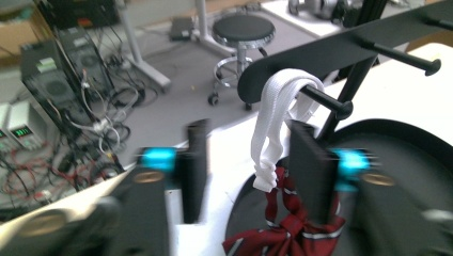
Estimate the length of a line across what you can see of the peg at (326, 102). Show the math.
Physical size ≈ 2.3 cm
Edge pixels: (301, 92), (350, 113)
Apparent size = √((350 − 301)² + (113 − 92)²) = 53 px
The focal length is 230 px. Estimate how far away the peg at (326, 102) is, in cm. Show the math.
Depth = focal length × physical size / apparent size = 230 × 2.3 / 53 = 10.0 cm
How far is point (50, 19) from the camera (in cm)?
202.2
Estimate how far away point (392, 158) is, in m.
0.303
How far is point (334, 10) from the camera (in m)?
2.115
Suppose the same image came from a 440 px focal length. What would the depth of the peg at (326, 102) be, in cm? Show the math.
Depth = focal length × physical size / apparent size = 440 × 2.3 / 53 = 19.1 cm
